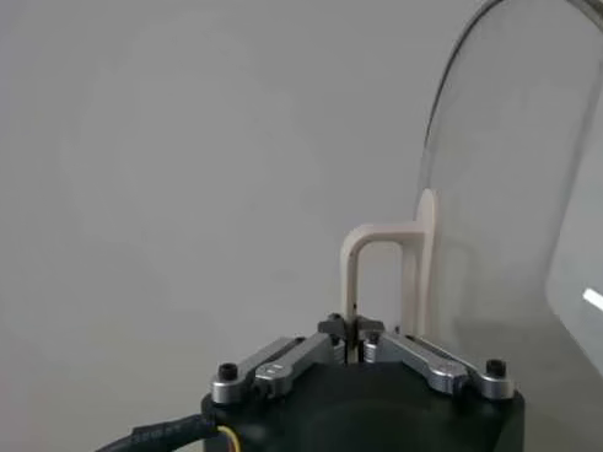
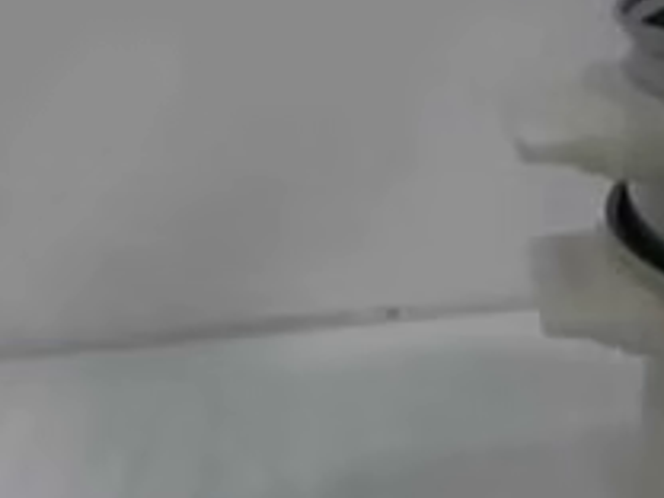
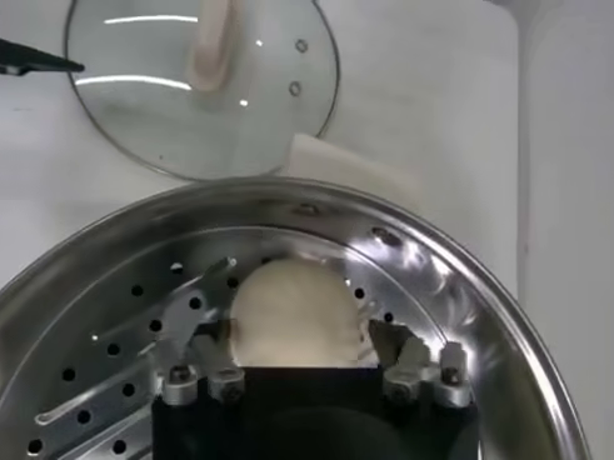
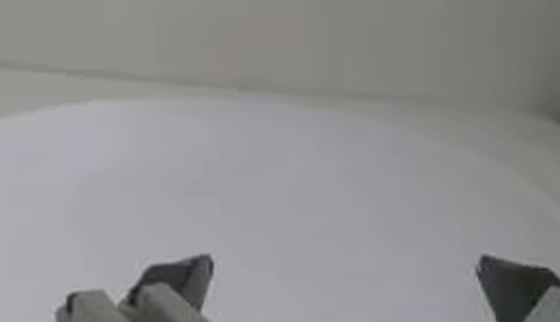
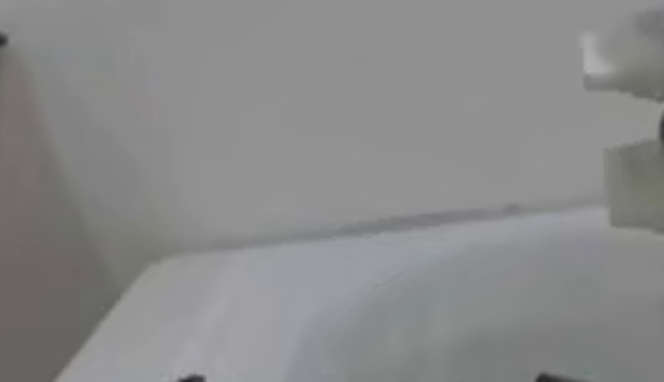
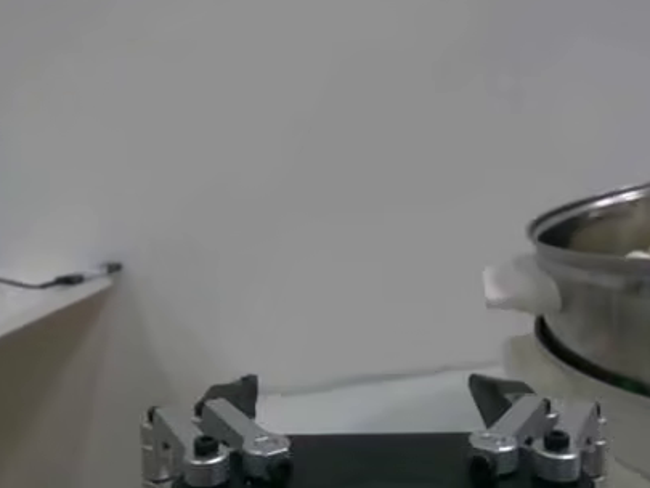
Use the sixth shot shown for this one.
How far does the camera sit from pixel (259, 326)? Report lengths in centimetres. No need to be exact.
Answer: Approximately 71cm
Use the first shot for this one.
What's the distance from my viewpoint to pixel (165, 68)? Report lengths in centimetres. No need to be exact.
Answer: Approximately 55cm
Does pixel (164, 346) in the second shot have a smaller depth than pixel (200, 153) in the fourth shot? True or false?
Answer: False
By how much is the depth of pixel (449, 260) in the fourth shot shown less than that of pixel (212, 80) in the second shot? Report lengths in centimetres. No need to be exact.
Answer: 32cm
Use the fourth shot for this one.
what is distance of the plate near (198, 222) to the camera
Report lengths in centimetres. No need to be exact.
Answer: Approximately 36cm
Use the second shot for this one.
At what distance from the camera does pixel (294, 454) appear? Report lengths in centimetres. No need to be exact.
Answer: Approximately 55cm
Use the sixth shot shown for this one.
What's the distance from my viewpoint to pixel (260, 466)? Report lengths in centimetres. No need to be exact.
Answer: Approximately 15cm
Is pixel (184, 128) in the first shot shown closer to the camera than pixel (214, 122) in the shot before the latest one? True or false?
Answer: True
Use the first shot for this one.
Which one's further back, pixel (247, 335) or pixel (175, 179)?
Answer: Pixel (247, 335)
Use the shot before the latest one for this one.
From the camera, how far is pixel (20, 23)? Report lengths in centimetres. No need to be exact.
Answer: Approximately 70cm
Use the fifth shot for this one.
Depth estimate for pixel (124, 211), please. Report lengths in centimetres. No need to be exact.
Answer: Approximately 75cm
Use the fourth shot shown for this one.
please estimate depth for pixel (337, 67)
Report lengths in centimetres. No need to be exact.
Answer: Approximately 64cm
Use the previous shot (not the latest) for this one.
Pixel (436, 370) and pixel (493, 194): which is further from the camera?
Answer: Pixel (493, 194)
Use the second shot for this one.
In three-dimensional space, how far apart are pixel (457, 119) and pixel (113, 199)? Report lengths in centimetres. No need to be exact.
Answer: Approximately 22cm
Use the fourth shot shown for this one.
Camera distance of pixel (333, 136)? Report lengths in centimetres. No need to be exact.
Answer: Approximately 45cm
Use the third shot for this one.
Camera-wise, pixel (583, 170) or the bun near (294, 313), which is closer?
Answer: The bun near (294, 313)
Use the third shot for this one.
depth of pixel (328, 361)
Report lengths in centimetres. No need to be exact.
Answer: Approximately 22cm
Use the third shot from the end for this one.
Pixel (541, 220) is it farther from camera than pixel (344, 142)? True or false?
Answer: False
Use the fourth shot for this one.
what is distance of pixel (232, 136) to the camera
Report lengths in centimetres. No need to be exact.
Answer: Approximately 45cm
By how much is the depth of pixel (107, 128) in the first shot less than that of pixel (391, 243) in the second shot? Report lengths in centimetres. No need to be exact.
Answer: 10cm
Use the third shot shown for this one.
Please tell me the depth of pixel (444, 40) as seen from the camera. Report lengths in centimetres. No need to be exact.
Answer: Approximately 52cm
